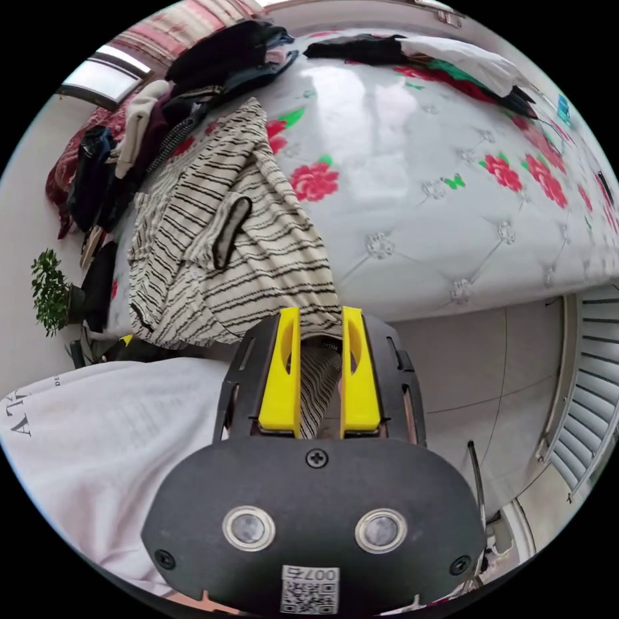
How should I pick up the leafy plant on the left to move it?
Hold it by the pot, keeping it upright
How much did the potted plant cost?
Can't tell from the photo
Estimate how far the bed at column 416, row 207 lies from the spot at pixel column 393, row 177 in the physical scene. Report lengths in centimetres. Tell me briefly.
About 5.3 cm.
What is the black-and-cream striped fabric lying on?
The rose-patterned cover
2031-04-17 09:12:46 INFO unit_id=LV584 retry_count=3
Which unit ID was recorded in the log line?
LV584
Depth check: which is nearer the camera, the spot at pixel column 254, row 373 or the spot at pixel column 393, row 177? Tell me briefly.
It looks like the spot at pixel column 254, row 373 is nearer.
